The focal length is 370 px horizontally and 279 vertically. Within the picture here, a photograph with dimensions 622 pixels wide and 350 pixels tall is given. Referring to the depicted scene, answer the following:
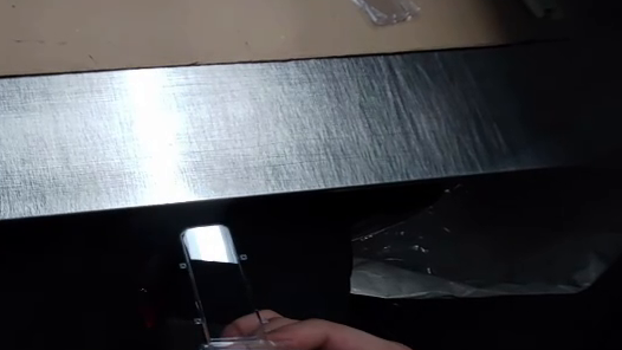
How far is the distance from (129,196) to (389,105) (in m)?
0.198

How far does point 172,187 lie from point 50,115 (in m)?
0.102

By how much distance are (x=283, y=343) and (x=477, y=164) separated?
0.212 metres

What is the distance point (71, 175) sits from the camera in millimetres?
200

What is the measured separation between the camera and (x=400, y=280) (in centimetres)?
55.4

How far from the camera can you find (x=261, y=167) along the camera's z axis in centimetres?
25.5

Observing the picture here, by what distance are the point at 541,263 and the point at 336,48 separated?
471 mm

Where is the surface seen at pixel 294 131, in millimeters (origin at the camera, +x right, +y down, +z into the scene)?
(-12, -39, 273)

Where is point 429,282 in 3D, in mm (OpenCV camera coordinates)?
(135, 178, 547)

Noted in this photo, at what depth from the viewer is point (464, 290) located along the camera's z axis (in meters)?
0.541

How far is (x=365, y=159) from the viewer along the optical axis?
28.6 centimetres

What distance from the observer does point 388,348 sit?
7.76 inches

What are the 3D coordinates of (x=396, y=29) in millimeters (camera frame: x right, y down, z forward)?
(52, -136, 330)

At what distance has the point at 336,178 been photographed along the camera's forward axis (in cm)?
27.4

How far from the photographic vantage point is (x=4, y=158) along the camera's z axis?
18.4 cm

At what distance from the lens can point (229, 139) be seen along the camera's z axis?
252mm

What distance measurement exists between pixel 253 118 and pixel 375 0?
15.3cm

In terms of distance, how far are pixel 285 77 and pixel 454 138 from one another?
0.126 meters
